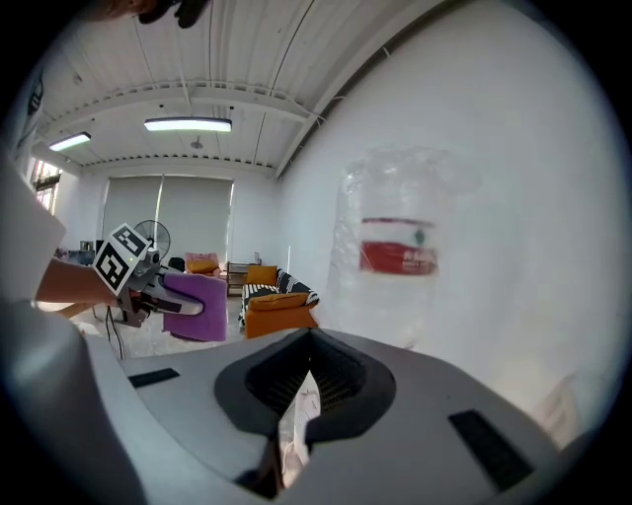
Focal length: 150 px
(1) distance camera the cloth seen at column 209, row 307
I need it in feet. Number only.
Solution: 0.8
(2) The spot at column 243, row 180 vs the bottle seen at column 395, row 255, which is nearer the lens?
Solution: bottle seen at column 395, row 255
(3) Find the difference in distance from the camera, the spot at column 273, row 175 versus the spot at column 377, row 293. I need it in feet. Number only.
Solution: 9.4
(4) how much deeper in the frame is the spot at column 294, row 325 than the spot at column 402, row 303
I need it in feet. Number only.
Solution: 3.4
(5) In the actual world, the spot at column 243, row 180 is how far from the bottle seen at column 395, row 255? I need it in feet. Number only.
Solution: 11.7
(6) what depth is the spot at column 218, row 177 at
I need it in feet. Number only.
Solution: 8.9
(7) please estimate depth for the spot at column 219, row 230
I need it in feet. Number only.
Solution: 9.5
